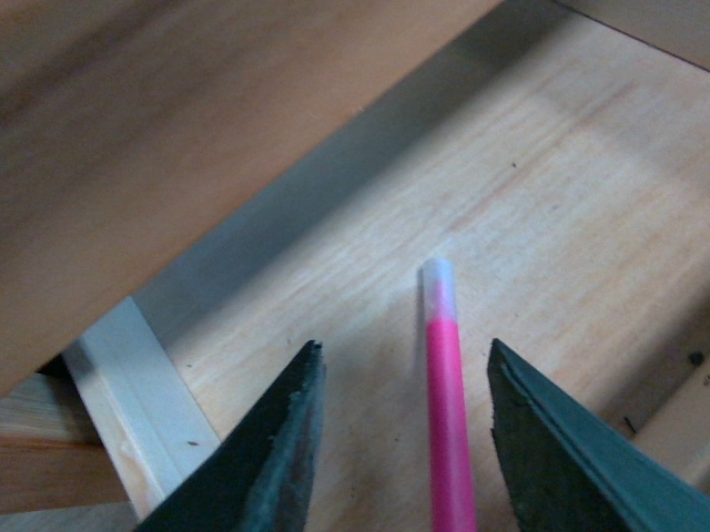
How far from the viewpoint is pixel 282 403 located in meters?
0.077

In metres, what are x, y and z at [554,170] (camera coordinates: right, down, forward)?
(0.100, -0.051, 0.220)

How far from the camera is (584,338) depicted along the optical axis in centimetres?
18.1

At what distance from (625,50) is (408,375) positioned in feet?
0.728

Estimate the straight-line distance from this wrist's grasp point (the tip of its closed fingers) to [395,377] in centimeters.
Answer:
8.4

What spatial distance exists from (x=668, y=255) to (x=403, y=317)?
0.119m

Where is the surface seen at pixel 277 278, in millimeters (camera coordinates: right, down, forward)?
(-36, 3, 211)

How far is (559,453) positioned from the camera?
68mm

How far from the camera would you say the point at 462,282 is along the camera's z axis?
19.9 cm

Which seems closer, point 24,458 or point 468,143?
point 24,458

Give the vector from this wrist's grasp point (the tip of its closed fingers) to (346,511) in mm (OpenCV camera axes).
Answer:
(-12, 67, 61)

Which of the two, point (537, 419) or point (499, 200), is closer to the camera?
point (537, 419)

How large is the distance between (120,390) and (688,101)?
0.292 metres

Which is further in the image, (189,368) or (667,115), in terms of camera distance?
(667,115)

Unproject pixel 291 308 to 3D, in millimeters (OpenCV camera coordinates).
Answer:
(-29, 17, 204)

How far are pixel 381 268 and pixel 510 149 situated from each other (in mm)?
96

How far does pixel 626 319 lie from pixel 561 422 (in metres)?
0.136

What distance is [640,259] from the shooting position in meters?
0.192

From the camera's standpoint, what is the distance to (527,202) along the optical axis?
0.214 metres

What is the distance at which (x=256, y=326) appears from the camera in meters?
0.202

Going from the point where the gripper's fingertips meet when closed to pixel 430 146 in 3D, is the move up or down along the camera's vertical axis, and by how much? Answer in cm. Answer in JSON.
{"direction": "up", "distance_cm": 8.8}

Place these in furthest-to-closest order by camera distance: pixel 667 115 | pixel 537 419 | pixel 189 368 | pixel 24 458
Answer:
1. pixel 667 115
2. pixel 189 368
3. pixel 24 458
4. pixel 537 419

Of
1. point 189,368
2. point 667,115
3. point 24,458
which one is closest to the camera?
point 24,458

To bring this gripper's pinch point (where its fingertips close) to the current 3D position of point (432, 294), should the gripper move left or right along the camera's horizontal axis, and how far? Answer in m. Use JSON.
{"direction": "right", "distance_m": 0.024}

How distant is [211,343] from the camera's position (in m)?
0.201

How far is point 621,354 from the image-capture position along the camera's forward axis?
0.175 meters

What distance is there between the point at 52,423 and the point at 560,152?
24.7 centimetres
